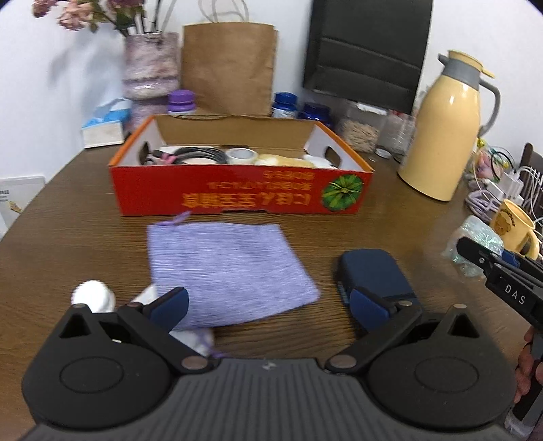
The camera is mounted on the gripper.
Please tell me the depth of point 198,353 as seen from the camera. (Unit: cm) Tell me briefly. Seen from the camera, point 198,353 lies at a depth of 6.3 cm.
point 463,247 further than 30 cm from cam
True or false? False
Camera distance of point 111,194 (cm)? Tell me briefly. Point 111,194 has a depth from the camera of 31.6 cm.
Give me the depth of point 175,265. (Unit: cm) Tell me briefly. The estimated depth of point 175,265 from the camera is 18.9 cm.
